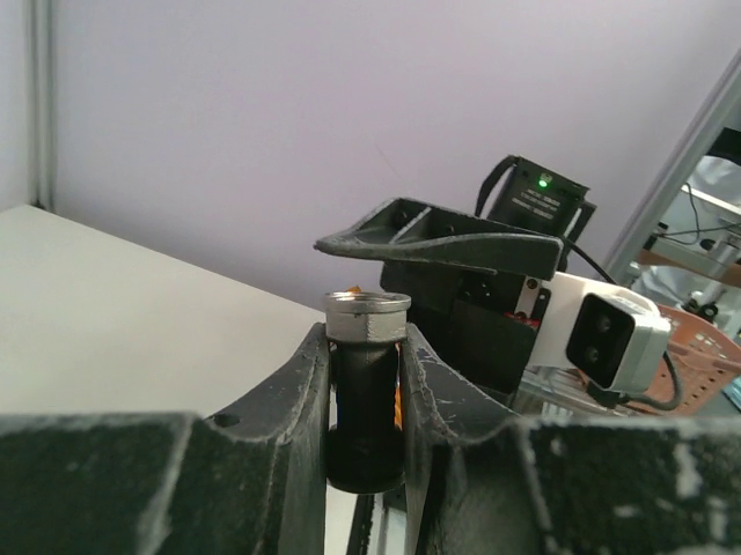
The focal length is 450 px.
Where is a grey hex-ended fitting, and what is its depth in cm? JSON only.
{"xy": [364, 317], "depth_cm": 12.5}
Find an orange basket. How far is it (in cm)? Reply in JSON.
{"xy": [706, 357], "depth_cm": 79.9}
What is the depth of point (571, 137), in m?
0.707
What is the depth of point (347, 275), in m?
0.862
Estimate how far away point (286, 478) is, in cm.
6.1
